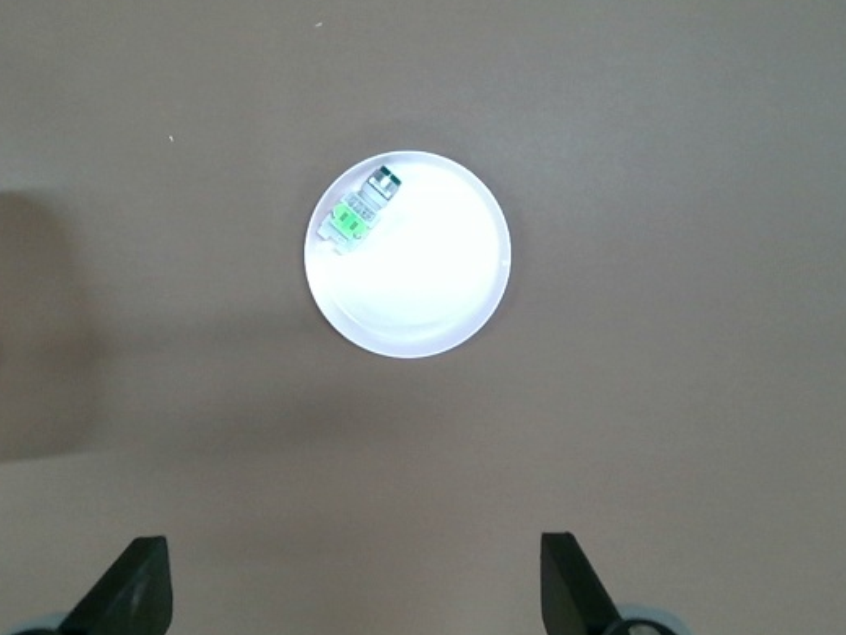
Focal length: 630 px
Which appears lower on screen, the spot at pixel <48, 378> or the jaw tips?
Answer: In the photo, the jaw tips appear lower than the spot at pixel <48, 378>.
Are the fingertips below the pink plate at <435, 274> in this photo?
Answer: Yes.
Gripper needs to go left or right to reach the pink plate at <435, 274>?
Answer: Right!
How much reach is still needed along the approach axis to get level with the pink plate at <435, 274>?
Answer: The pink plate at <435, 274> is 16.7 in ahead.
